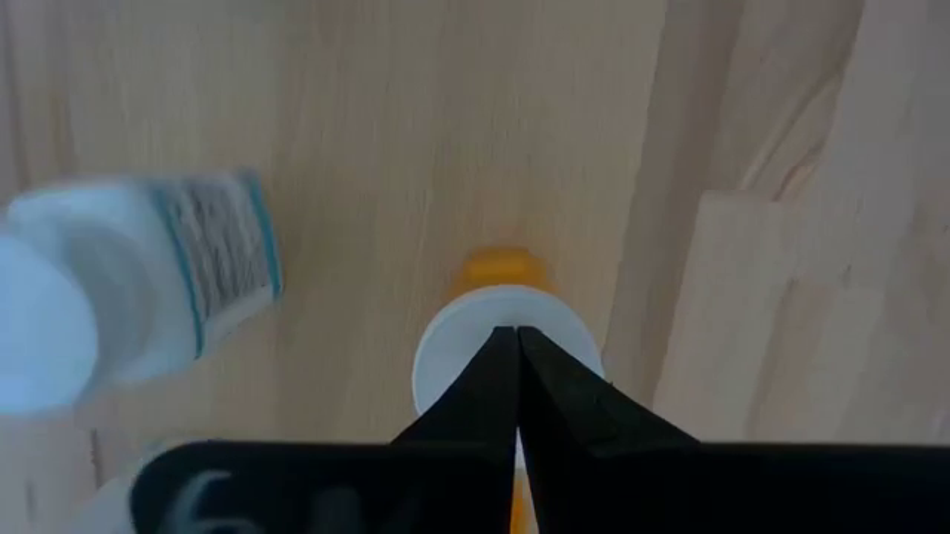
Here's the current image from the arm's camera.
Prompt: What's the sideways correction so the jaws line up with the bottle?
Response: 8.7 centimeters left

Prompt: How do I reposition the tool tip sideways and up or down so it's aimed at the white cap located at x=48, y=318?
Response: 9.4 centimeters left / 1.5 centimeters up

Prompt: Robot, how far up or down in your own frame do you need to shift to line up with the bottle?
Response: 2.0 centimeters up

